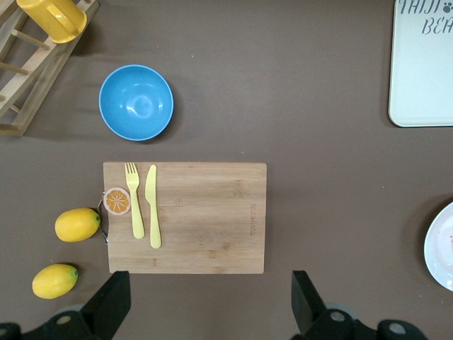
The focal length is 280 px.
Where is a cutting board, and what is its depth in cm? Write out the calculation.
Position in the image: (211, 203)
Endpoints: (108, 217), (265, 217)
Span in the image = 265 − 108 = 157 px
Actual span ≈ 32.3 cm
Distance from the camera = focal length × actual span ÷ span in the image = 280 × 32.3 ÷ 157 = 57.6 cm
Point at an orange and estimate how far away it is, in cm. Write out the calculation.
Position in the image: (117, 198)
Endpoints: (116, 187), (116, 214)
Span in the image = 214 − 187 = 27 px
Actual span ≈ 5.7 cm
Distance from the camera = focal length × actual span ÷ span in the image = 280 × 5.7 ÷ 27 = 59.1 cm
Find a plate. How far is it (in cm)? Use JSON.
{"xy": [439, 235], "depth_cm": 58.4}
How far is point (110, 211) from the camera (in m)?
0.56
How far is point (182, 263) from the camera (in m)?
0.58
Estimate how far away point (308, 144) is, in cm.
56.0
